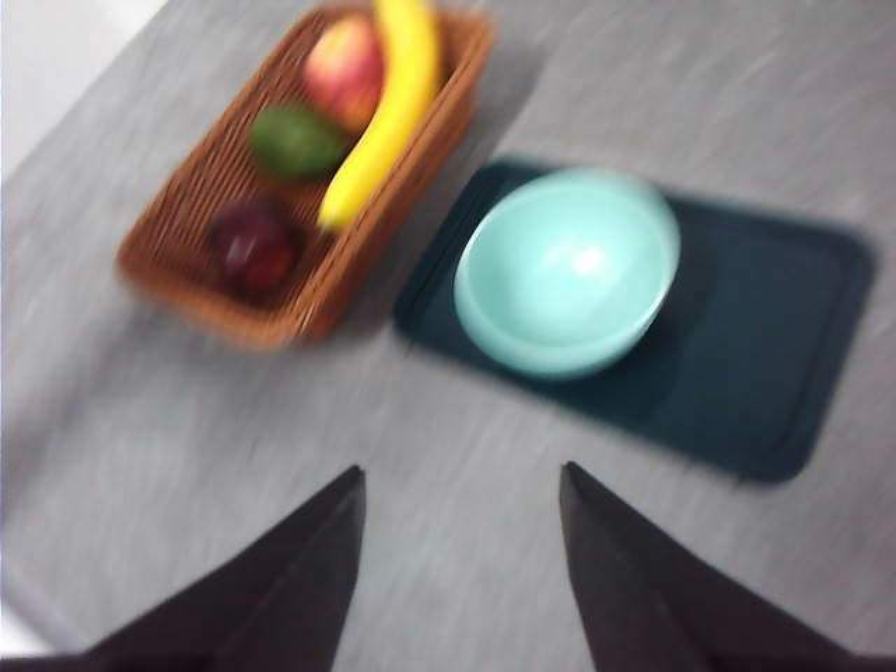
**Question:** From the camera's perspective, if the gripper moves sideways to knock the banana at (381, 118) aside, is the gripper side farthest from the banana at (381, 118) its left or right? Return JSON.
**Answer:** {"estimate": "right"}

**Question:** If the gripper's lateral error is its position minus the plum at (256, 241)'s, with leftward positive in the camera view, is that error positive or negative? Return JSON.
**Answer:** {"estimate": "negative"}

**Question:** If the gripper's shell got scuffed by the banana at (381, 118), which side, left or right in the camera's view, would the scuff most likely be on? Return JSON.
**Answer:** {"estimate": "left"}

